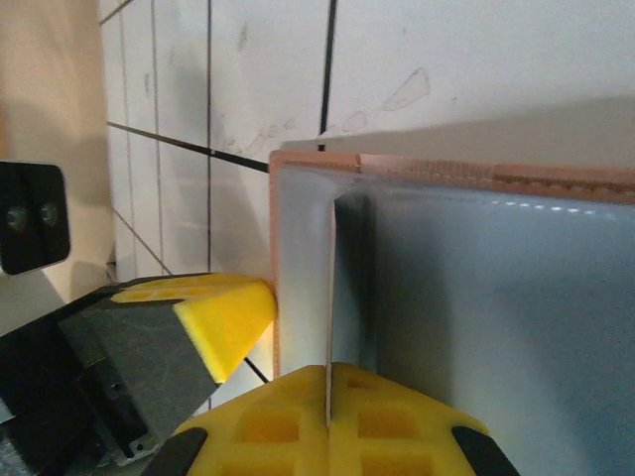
Operator: Depth to the grey pocket at (476, 297), please.
Robot: About 8.5 centimetres
Operator: How far back from the lens is point (280, 292)?
Robot: About 15.6 centimetres
Operator: Could you check if point (530, 105) is closer to the camera than 3 centimetres? (yes/no)
Robot: No
